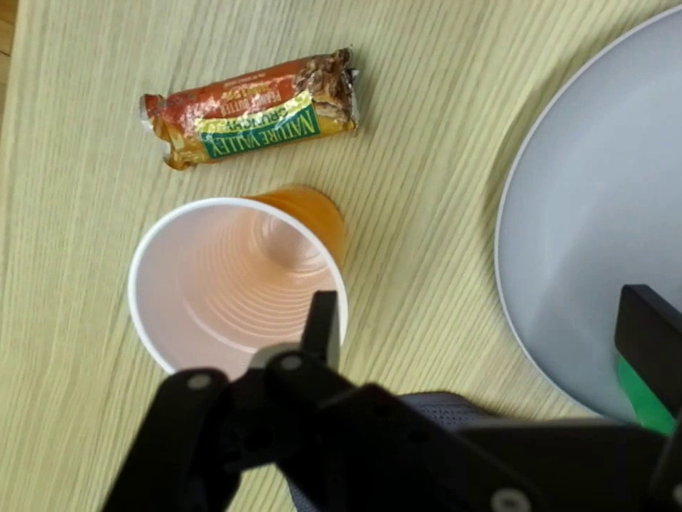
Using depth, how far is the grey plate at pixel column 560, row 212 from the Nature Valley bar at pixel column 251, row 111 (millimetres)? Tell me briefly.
Best guess: 187 mm.
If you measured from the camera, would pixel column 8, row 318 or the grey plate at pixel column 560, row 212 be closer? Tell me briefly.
The grey plate at pixel column 560, row 212 is closer.
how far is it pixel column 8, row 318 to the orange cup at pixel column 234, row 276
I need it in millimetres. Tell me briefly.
Somewhere around 196 mm.
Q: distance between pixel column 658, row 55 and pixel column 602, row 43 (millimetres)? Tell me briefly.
I'd say 30 mm.
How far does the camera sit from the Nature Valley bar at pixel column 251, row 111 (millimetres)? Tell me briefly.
Maybe 291 mm.
